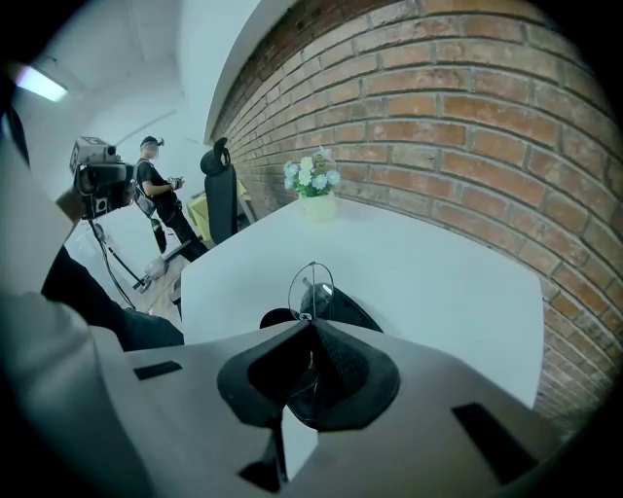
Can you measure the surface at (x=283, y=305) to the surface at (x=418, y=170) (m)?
0.418 meters
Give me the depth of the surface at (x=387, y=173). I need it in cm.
34.8 centimeters
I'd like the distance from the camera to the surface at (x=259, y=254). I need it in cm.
37.7 centimeters
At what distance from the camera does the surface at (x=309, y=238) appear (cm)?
38.4 centimeters
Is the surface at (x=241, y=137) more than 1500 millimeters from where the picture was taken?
No
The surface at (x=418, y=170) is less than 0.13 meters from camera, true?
No
